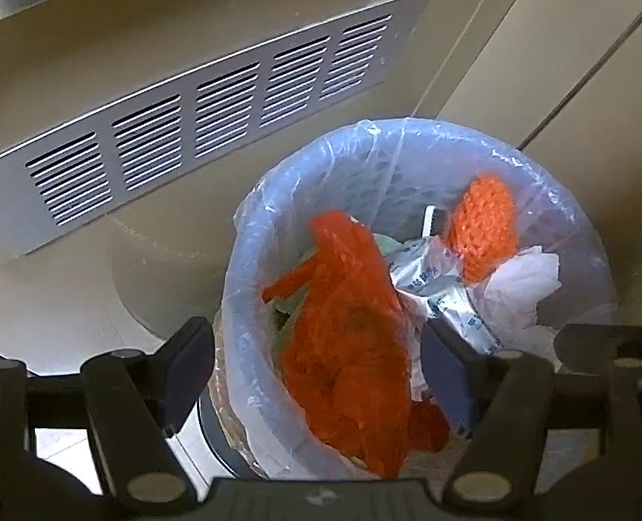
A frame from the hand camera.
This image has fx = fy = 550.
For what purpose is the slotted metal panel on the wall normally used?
Allowing air to circulate
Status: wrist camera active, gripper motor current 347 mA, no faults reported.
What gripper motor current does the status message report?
The reported gripper motor current is 347 mA.
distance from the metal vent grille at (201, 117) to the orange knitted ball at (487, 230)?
19.8 cm
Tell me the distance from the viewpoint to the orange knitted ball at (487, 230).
34.5 cm
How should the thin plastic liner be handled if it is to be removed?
Gather its upper edges together and lift it slowly to avoid tearing it or spilling its contents.
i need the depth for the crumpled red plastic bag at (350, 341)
30.3 cm
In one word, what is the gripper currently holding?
Nothing
